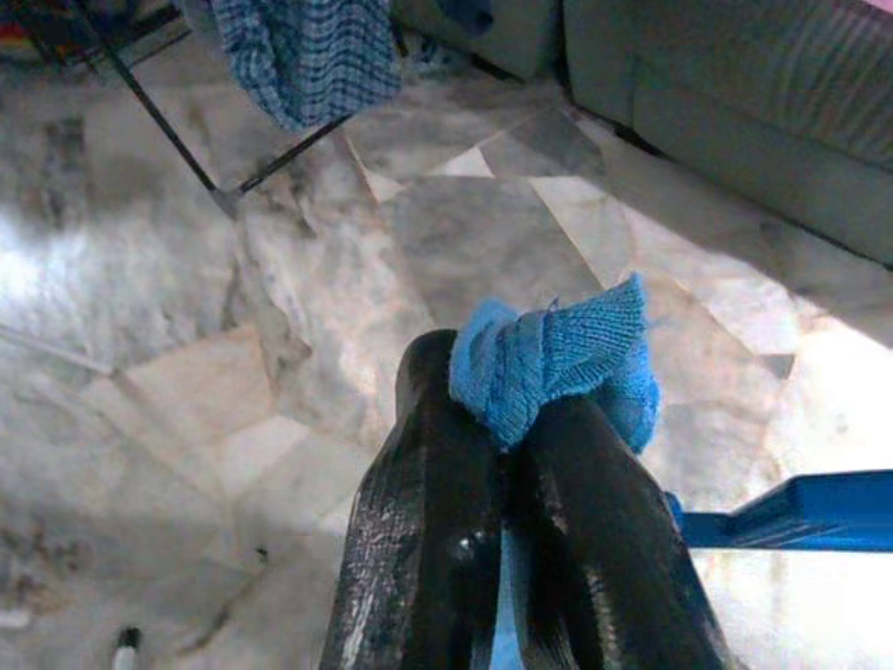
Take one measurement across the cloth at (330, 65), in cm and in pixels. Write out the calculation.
Real size ~ 18.8 cm
Edge pixels: (230, 65), (396, 65)
Size in pixels = 396 - 230 = 166 px
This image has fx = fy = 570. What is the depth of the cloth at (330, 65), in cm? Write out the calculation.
Depth = focal length * real size / size in pixels = 570 * 18.8 / 166 = 64.6 cm
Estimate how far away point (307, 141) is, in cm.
110.0
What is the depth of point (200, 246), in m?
1.011
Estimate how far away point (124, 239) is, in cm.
101.7
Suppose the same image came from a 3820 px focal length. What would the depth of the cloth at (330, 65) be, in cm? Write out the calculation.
Depth = focal length * real size / size in pixels = 3820 * 18.8 / 166 = 432.6 cm
